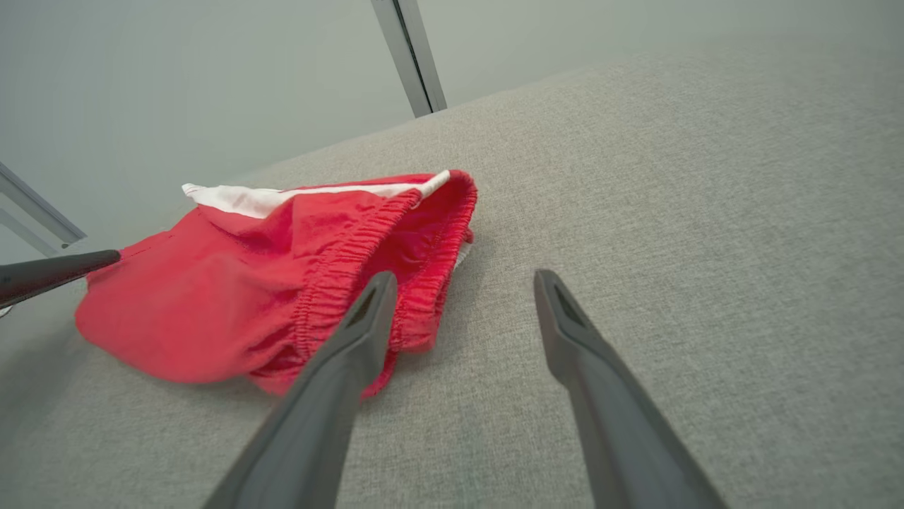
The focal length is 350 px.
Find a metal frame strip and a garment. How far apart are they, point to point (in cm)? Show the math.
Metal frame strip: at (409, 56), depth ~ 67.2 cm
Garment: at (268, 283), depth ~ 15.9 cm
Difference across the image ~ 39.9 cm
Depth difference = 67.2 - 15.9 = 51.3 cm
Straight-line distance = sqrt(difference across the image**2 + depth difference**2) = sqrt(39.9**2 + 51.3**2) = 65.0 cm
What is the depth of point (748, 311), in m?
0.14
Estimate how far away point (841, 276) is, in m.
0.14
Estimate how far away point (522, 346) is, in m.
0.15
